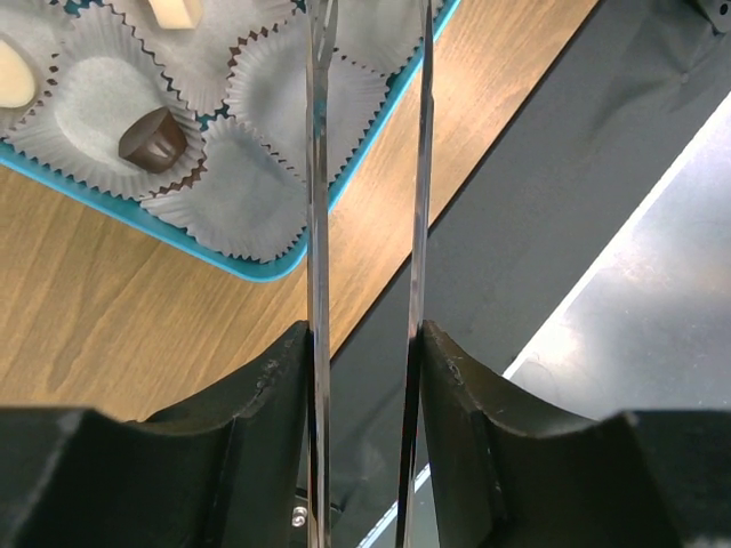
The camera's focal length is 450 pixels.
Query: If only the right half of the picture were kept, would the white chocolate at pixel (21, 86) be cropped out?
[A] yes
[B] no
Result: A
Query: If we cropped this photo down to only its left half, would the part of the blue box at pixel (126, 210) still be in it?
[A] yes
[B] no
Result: A
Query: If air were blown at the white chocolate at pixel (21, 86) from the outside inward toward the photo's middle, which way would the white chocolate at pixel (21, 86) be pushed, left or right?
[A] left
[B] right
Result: B
